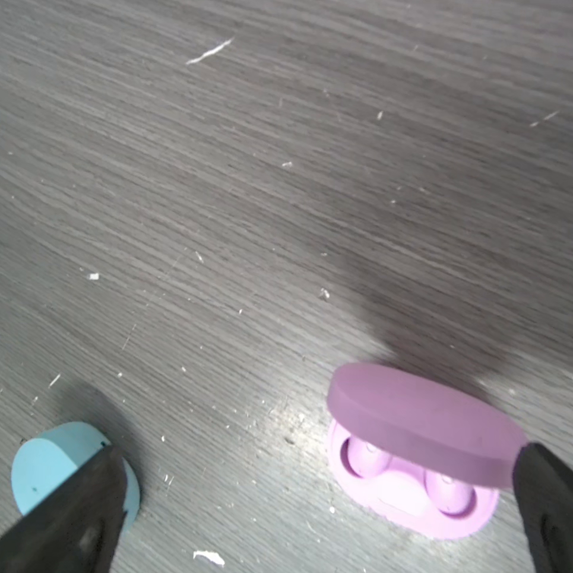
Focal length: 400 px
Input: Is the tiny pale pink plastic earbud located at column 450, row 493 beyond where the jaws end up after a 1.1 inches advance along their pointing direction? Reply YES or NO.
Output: NO.
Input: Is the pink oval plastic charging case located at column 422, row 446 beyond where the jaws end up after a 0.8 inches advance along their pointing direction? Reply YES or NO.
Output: NO.
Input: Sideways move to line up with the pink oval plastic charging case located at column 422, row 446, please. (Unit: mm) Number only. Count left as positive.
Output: -24
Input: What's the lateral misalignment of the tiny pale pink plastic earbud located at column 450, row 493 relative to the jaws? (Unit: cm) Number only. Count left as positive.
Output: -3.8
